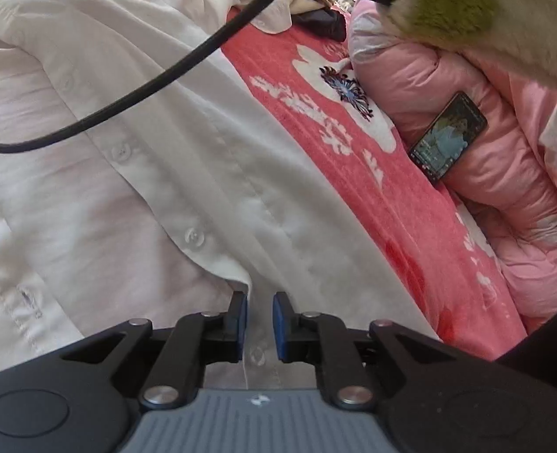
Depth of point (34, 175) from the viewer? Answer in a sentence. Answer: Looking through the camera, point (34, 175) is about 133 millimeters away.
is point (415, 166) more distant from the lens than point (42, 312) Answer: yep
What's the range from the camera to point (13, 244)? Answer in a sentence. Answer: Point (13, 244) appears at a camera distance of 112 millimeters.
checking depth order, point (231, 218) or point (10, 217) nearer the camera? Answer in a sentence. Answer: From the camera's viewpoint, the closer of point (231, 218) and point (10, 217) is point (10, 217).
Find the depth of point (467, 248). Answer in a sentence. Answer: Along the camera's viewing axis, point (467, 248) is 421 millimeters out.
